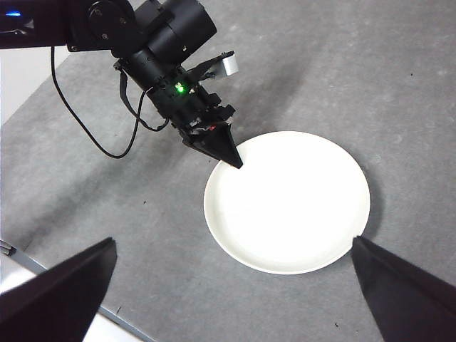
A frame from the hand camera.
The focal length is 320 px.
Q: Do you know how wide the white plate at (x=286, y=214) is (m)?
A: Edge to edge, the white plate at (x=286, y=214) spans 0.210 m.
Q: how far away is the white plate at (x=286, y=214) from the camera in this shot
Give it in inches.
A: The white plate at (x=286, y=214) appears at a camera distance of 16.8 in.
